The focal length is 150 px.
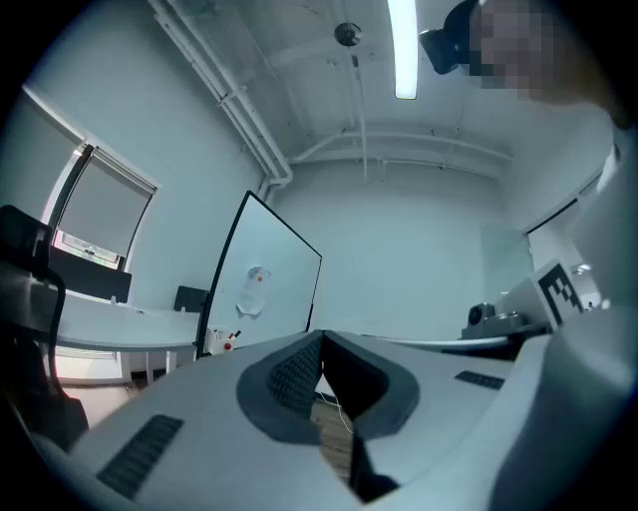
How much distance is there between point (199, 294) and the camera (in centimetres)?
125.9

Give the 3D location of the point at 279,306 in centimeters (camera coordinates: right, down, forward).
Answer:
(-30.6, 38.5, 109.5)

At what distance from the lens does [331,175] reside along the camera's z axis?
7.667 ft

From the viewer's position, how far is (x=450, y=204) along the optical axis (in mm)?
1637

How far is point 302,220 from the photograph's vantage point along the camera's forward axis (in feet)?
7.057

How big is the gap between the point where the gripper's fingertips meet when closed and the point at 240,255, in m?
0.765

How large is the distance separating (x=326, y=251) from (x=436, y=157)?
2.085 metres

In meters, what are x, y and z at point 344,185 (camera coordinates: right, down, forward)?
(0.382, -1.110, 2.191)

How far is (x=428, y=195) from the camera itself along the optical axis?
5.795ft

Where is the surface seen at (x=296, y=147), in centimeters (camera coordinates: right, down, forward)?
(-40.2, -189.8, 225.8)

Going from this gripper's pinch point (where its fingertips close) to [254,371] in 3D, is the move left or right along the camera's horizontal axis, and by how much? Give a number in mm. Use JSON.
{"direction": "left", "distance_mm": 37}

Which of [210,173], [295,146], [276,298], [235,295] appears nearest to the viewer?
[235,295]

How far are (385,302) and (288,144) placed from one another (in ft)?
9.038

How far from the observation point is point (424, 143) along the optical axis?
1615mm

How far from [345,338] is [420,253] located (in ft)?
6.143

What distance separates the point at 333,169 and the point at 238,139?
5.075 feet

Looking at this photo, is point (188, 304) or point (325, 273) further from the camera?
point (325, 273)

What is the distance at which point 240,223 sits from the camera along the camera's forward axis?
28.30 inches

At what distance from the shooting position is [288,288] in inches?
47.05

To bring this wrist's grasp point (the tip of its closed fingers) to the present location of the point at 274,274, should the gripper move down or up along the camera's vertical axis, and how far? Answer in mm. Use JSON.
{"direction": "down", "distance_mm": 75}

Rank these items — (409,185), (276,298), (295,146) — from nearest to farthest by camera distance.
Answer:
(276,298)
(409,185)
(295,146)

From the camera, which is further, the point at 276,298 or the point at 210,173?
the point at 210,173

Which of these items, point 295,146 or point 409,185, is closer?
point 409,185

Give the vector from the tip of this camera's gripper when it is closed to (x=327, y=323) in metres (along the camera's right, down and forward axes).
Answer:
(0.077, 0.695, 1.475)

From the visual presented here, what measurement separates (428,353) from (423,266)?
1.826 meters

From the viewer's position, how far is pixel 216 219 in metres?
1.469

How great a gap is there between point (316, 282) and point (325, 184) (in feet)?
5.237
